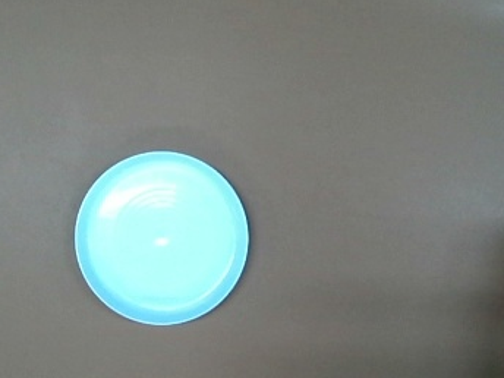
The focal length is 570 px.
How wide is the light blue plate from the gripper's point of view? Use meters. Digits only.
0.187
